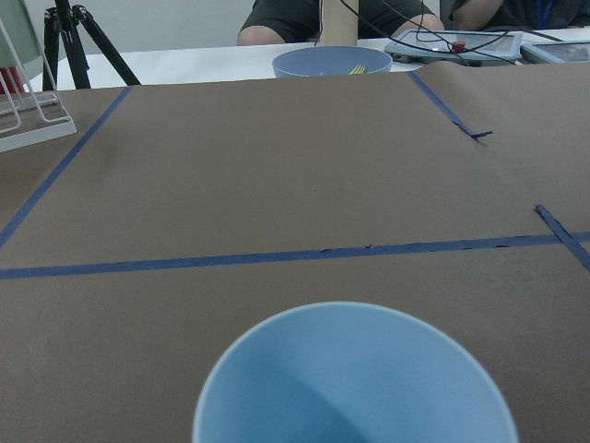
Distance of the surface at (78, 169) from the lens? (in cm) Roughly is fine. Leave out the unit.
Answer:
41
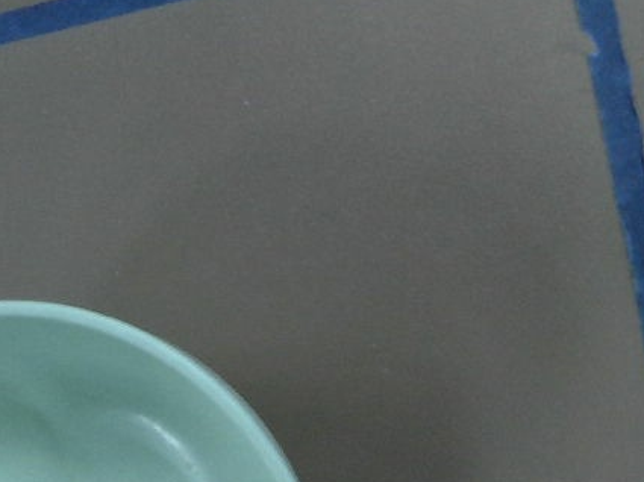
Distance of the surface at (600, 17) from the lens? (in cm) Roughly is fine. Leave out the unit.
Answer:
20
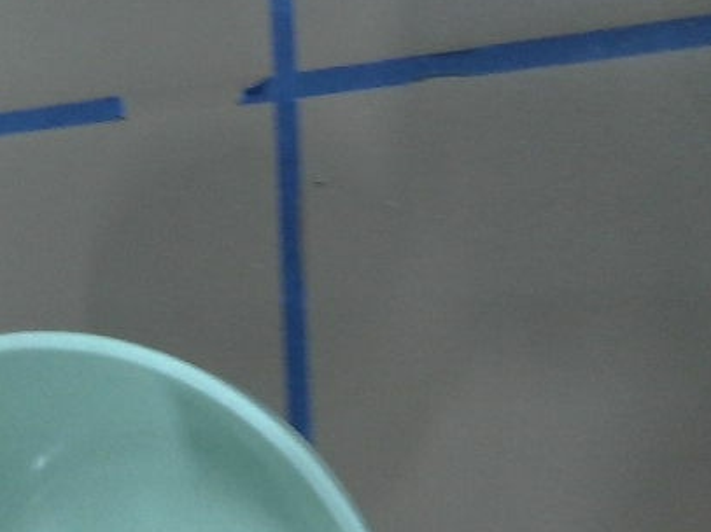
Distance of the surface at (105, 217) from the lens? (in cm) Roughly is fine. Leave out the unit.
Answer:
33
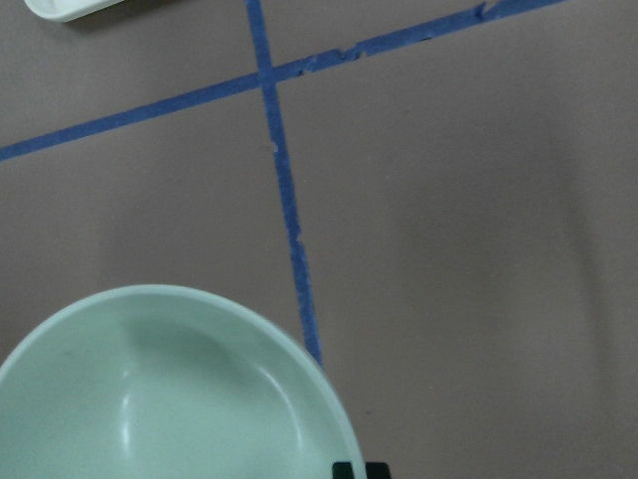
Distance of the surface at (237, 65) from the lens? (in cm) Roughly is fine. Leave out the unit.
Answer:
30
